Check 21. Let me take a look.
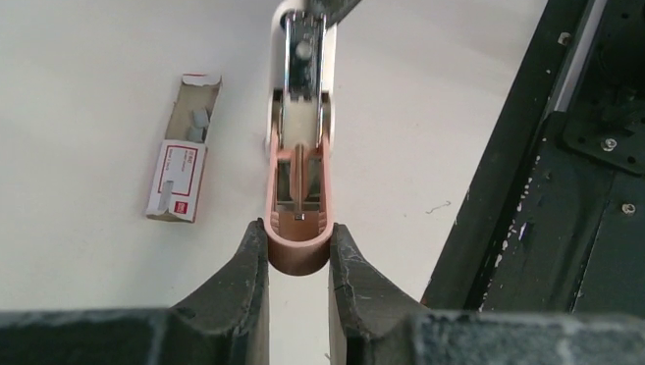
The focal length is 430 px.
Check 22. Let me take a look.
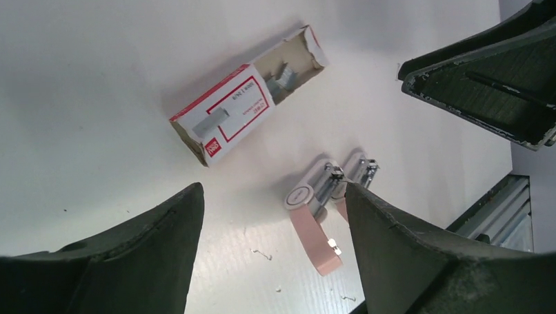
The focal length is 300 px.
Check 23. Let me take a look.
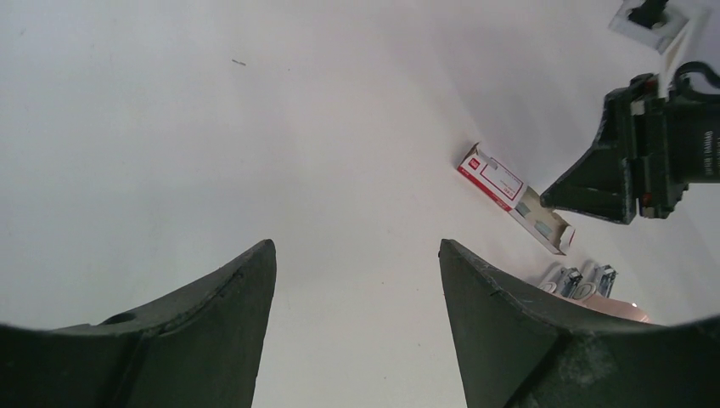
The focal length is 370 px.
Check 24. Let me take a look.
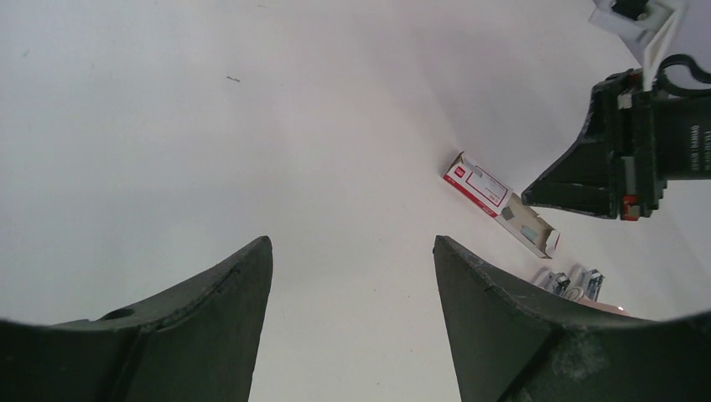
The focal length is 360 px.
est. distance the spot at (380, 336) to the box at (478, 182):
19 cm
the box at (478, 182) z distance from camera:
37 cm
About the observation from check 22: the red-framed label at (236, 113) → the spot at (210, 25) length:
6 cm
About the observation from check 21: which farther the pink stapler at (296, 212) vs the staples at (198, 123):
The staples
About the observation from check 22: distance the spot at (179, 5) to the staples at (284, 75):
9 cm
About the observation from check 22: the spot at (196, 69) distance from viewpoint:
20 cm
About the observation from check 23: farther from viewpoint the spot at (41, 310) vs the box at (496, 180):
The box at (496, 180)
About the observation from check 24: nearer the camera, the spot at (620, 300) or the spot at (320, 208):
The spot at (320, 208)
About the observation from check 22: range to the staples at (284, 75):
23 cm
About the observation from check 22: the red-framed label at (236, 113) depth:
20 cm
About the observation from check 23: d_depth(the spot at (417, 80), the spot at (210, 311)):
33 cm
